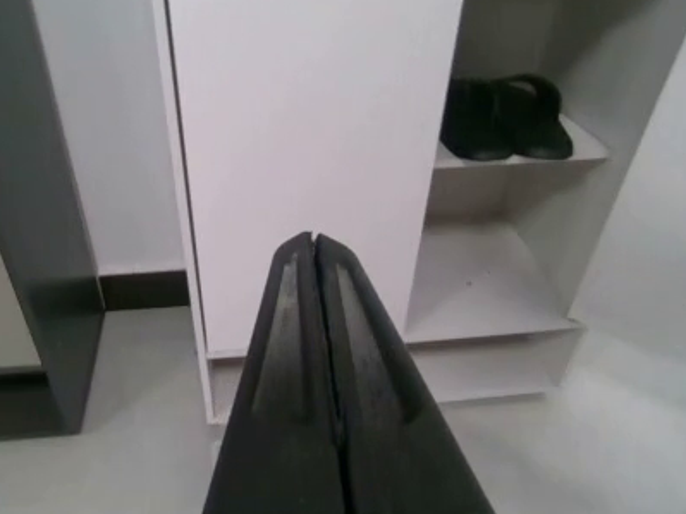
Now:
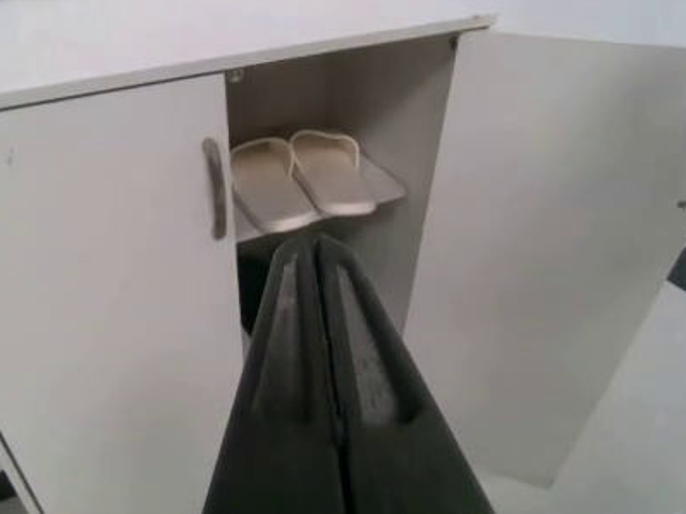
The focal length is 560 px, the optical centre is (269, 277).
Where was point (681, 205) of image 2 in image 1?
out of view
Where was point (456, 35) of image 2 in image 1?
out of view
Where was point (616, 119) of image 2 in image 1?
out of view
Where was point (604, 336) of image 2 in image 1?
out of view
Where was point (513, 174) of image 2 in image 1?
out of view
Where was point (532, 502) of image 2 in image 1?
out of view
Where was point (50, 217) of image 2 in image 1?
out of view
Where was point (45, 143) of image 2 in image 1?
out of view
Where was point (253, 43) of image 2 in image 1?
out of view
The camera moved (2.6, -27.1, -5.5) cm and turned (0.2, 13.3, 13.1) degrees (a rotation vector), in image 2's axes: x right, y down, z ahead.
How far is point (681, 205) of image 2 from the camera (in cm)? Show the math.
In image 1: out of view, so can't triangulate
Depth: about 51.1 cm
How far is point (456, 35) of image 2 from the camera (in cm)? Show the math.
In image 1: out of view, so can't triangulate
Depth: about 50.3 cm
